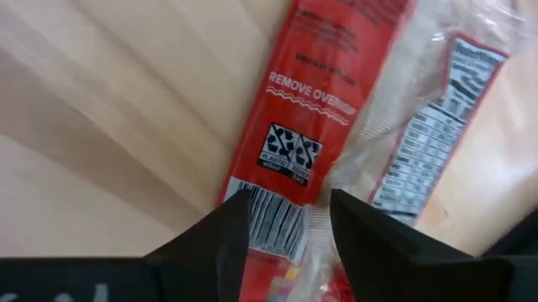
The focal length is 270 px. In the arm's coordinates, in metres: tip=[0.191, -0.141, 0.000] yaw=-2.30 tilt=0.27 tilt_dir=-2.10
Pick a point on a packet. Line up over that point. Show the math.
Packet: at (324, 92)
Going straight down, the gripper lands at: (290, 194)
Offset right in the image ≈ 0.009 m
Offset up in the image ≈ 0.042 m
Image right, in the arm's axes = (cos(yaw), sin(yaw)) = (cos(-2.30), sin(-2.30)) = (-0.666, -0.746)
Image up, in the arm's axes = (-sin(yaw), cos(yaw)) = (0.746, -0.666)
Move = offset right × image right + offset up × image up = 0.009 × (-0.666, -0.746) + 0.042 × (0.746, -0.666) = (0.025, -0.035) m
New position = tip + move = (0.191, -0.141) + (0.025, -0.035) = (0.216, -0.176) m
Distance to move = √(0.025² + (-0.035)²) = 0.043 m
Lined up to begin with (within 0.02 m)? 0.043 ≥ 0.02, so no
